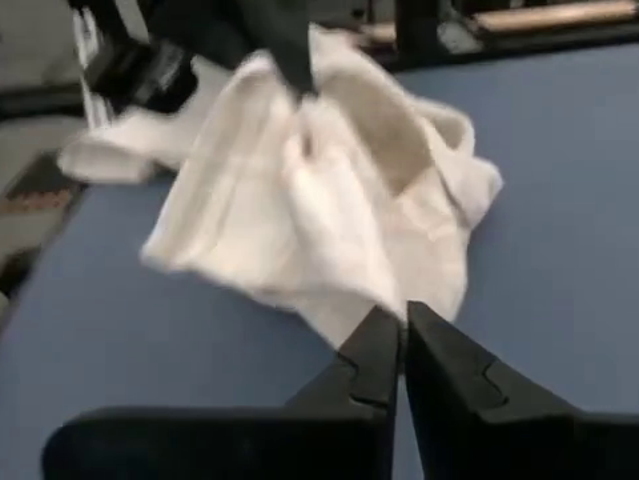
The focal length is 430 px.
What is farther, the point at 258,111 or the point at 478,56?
the point at 478,56

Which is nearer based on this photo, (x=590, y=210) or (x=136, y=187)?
(x=590, y=210)

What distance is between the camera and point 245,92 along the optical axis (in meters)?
0.187

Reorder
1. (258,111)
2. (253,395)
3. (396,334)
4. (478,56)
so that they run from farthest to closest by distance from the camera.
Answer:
(478,56), (253,395), (258,111), (396,334)

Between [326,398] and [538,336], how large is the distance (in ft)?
0.739

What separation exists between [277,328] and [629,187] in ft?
0.959

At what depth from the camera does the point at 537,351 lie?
9.31 inches

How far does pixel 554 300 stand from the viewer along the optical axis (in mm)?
258

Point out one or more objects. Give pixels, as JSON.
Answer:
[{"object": "towel", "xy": [322, 200]}]

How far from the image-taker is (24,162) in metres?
2.200

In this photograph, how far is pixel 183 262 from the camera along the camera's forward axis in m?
0.175

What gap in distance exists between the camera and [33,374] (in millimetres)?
276

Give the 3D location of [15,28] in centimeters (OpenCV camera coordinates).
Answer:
(-213.4, -149.1, 328.2)

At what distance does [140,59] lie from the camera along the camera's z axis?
24.8 cm

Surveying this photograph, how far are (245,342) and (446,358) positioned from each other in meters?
0.213

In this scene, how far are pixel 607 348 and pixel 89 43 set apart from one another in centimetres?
55.3

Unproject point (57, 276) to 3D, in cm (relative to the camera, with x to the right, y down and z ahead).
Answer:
(-18.9, 2.7, 33.5)

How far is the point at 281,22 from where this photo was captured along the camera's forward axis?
0.188 metres
